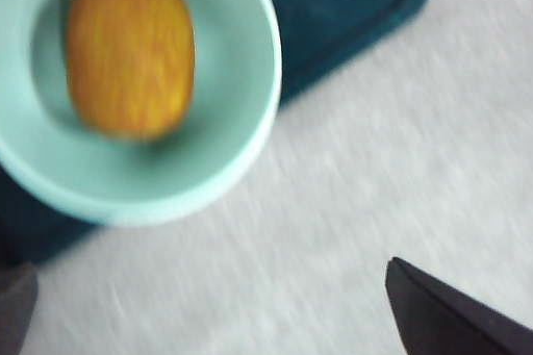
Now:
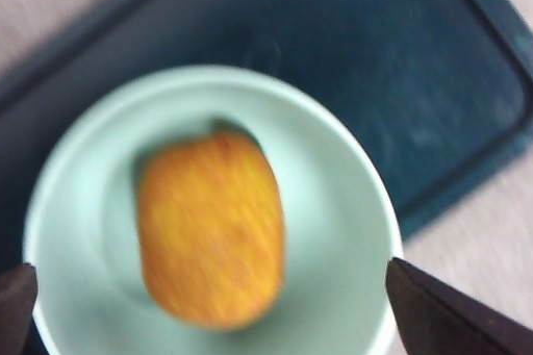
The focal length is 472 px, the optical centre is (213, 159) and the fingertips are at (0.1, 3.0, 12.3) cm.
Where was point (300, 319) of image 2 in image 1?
[199, 136]
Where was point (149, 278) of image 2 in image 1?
[74, 88]
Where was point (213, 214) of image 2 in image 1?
[132, 31]
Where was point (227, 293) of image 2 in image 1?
[140, 102]
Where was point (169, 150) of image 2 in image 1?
out of view
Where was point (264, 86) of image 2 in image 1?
out of view
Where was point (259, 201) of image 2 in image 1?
[173, 26]
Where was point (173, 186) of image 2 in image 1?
[98, 2]
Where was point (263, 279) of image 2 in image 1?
[173, 94]
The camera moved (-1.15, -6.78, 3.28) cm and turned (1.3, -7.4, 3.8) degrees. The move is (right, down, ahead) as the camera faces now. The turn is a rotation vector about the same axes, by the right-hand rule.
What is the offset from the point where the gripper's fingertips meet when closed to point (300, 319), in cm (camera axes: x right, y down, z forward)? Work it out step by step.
In image 1: (199, 136)
Lens distortion: small
With the camera's turn undone = (199, 136) rotated by (-1.3, 7.4, -3.8) degrees = (259, 146)
Disparity in y = 146 - 319 = -173 px
Pixels from centre = 146 - 159 = -13 px
Depth = (focal length * move down - pixels from centre * move ahead) / disparity = (472 * (-6.78) - (-13) * 3.28) / (-173) = (-3200.16 - (-42.64)) / (-173) = -3157.52 / (-173) = 18.3 cm
Right of the camera = (x - centre x) * depth / focal length = (300 - 213) * 18.3 / 472 = 3.4 cm
Down from the camera = (y - centre y) * depth / focal length = (319 - 159) * 18.3 / 472 = 6.2 cm
From the fingertips = (right, down, depth) - fingertips = (3.4, 6.2, 18.3) - (0.1, 3.0, 12.3) = (3.3, 3.2, 6.0) cm
Is that point where the fingertips would close? no
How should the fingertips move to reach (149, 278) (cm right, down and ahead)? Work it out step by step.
In image 1: (74, 88)
Lens distortion: small
With the camera's turn undone = (74, 88) rotated by (-1.3, 7.4, -3.8) degrees = (135, 108)
Disparity in y = 108 - 278 = -170 px
Pixels from centre = 108 - 159 = -51 px
Depth = (focal length * move down - pixels from centre * move ahead) / disparity = (472 * (-6.78) - (-51) * 3.28) / (-170) = (-3200.16 - (-167.28)) / (-170) = -3032.88 / (-170) = 17.8 cm
Right of the camera = (x - centre x) * depth / focal length = (149 - 213) * 17.8 / 472 = -2.4 cm
Down from the camera = (y - centre y) * depth / focal length = (278 - 159) * 17.8 / 472 = 4.5 cm
From the fingertips = (right, down, depth) - fingertips = (-2.4, 4.5, 17.8) - (0.1, 3.0, 12.3) = (-2.5, 1.5, 5.5) cm
Is that point where the fingertips would close? no
